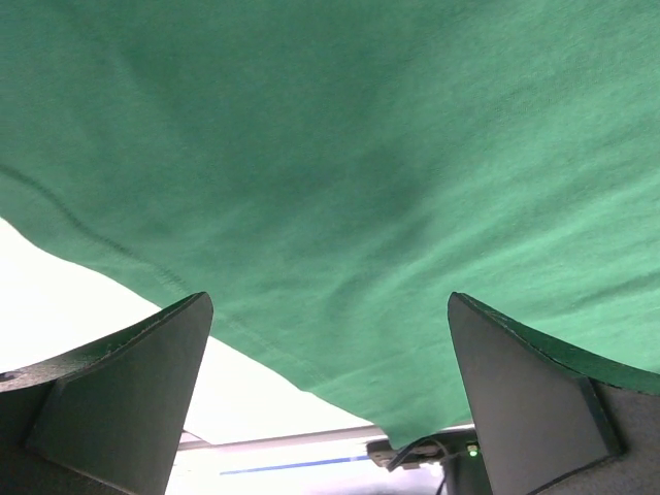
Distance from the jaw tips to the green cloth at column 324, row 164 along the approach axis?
3.0 centimeters.
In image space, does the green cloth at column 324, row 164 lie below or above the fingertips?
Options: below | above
above
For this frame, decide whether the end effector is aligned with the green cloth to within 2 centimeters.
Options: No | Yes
No
